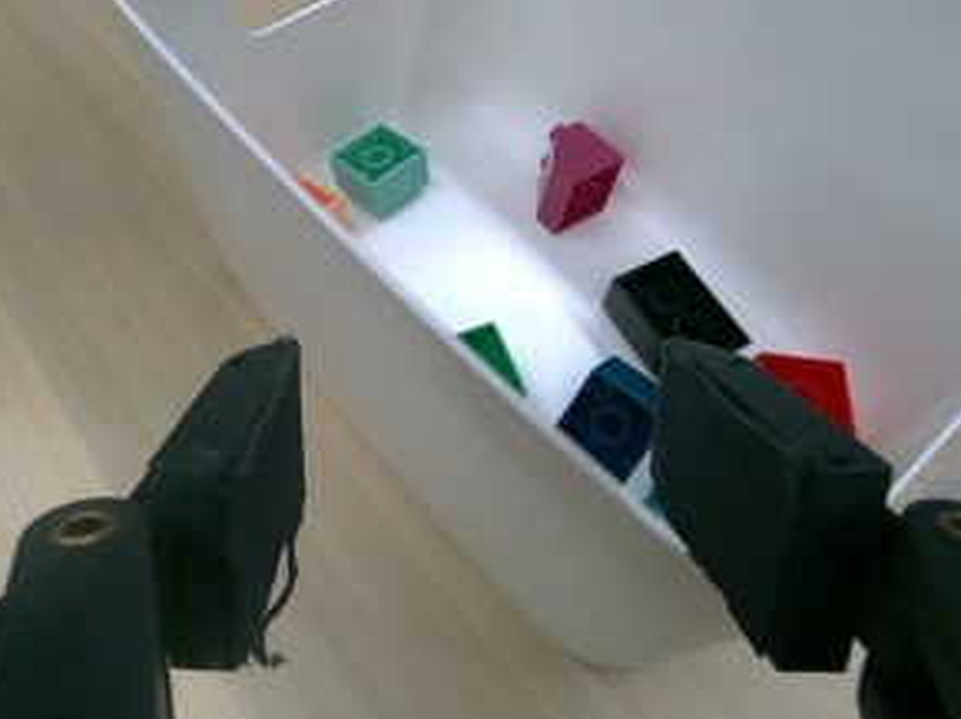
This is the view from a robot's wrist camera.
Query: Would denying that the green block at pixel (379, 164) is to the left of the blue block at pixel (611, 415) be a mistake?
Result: yes
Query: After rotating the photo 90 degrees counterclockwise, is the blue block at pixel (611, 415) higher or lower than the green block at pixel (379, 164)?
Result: higher
